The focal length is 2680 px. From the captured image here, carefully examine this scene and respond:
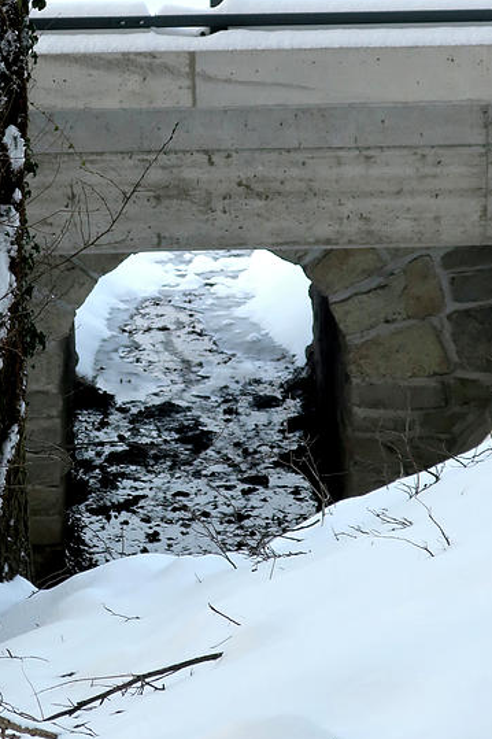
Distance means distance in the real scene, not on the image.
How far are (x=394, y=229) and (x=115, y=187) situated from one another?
1.26m

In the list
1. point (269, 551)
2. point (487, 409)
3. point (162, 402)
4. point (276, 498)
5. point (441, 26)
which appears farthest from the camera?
point (162, 402)

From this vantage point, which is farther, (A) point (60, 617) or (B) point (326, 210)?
(B) point (326, 210)

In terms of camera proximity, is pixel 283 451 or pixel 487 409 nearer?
pixel 487 409

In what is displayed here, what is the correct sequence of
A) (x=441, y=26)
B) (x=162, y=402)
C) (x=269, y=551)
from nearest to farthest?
1. (x=269, y=551)
2. (x=441, y=26)
3. (x=162, y=402)

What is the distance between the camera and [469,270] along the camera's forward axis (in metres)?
13.9

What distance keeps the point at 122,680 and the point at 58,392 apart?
814 cm

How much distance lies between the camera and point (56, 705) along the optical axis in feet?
19.5

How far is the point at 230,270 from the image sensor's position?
26.5 metres

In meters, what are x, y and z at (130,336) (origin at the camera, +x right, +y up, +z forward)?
(-0.97, 0.28, 22.60)

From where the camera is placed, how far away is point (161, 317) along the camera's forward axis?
939 inches

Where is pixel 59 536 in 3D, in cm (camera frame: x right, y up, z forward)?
(-102, -91, 1463)

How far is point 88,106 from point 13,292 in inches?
111

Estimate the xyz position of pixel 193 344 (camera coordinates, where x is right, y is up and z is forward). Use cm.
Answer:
(-43, 20, 2226)

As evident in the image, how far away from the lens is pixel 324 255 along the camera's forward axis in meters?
13.8

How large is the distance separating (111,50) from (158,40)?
0.22 meters

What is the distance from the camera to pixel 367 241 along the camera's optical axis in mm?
11666

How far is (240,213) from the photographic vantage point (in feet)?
37.5

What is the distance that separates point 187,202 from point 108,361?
9951 millimetres

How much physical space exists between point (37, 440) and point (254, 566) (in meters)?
6.55

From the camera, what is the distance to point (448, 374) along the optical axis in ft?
46.1

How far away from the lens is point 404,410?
46.5 ft

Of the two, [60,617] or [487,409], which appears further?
[487,409]
